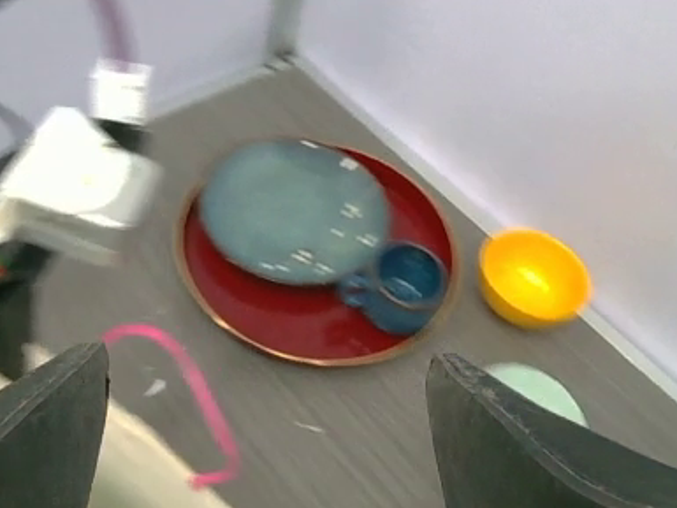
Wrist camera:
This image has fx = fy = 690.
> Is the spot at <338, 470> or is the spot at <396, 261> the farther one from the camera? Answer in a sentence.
Between the spot at <338, 470> and the spot at <396, 261>, the greater distance from the camera belongs to the spot at <396, 261>.
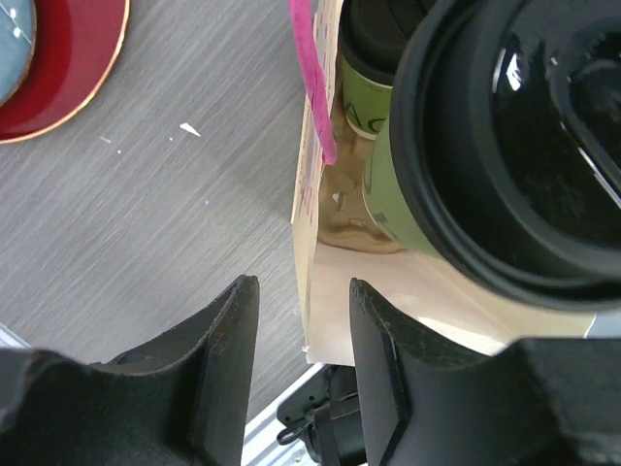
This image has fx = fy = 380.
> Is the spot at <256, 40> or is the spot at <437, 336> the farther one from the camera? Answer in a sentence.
Between the spot at <256, 40> and the spot at <437, 336>, the greater distance from the camera belongs to the spot at <256, 40>.
